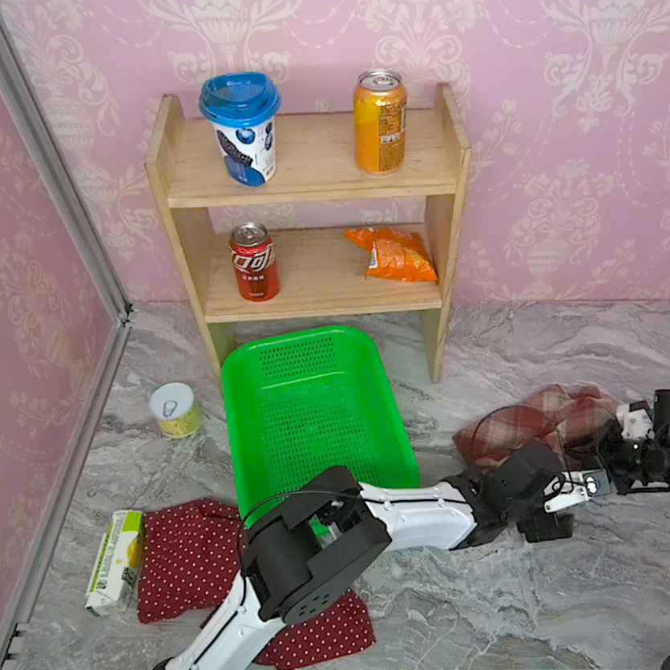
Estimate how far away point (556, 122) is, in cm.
95.0
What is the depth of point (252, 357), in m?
1.043
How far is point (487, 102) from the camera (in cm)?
93.5
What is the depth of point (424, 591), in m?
0.865
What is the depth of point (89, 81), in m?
0.906
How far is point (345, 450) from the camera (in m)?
1.006
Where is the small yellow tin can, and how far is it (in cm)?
(175, 409), 100.3 cm
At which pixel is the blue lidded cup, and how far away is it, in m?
(241, 108), 0.690 m
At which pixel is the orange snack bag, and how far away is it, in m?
(395, 254), 0.919 m
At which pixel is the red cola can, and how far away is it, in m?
(252, 248), 0.862 m
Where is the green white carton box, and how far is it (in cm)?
(115, 572), 84.0 cm
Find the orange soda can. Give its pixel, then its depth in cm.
(381, 97), 70.3 cm
